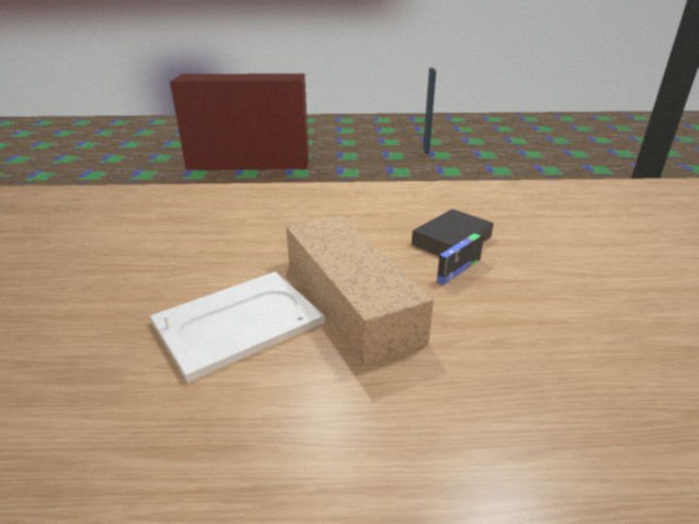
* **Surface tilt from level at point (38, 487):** 0°
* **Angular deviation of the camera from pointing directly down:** 59°
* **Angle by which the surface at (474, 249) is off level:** 90°
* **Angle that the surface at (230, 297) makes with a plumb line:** 90°
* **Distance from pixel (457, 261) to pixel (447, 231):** 2.9 inches
